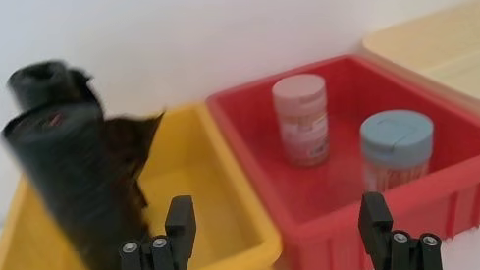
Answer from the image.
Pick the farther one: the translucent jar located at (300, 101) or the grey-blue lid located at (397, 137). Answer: translucent jar
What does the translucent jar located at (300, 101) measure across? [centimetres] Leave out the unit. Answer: 4.7
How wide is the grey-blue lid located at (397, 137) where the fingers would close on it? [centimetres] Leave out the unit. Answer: 4.9
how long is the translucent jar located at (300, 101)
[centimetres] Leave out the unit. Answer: 9.2
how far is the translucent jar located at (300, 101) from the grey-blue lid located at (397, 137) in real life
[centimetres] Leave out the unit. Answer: 11.1
